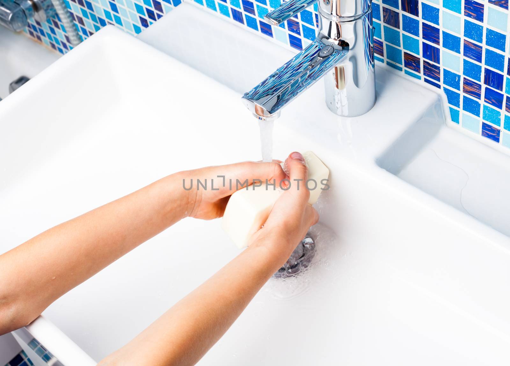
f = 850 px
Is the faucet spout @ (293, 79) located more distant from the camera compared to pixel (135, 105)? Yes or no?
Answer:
No
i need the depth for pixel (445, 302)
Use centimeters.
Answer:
About 84.1 cm.
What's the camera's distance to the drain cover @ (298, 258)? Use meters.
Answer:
Roughly 0.896 m from the viewpoint.
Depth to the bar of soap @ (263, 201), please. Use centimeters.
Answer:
84.4 cm.
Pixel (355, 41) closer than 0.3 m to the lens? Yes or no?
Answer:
No
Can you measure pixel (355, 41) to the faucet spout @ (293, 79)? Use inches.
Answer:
Straight line: 3.1 in.
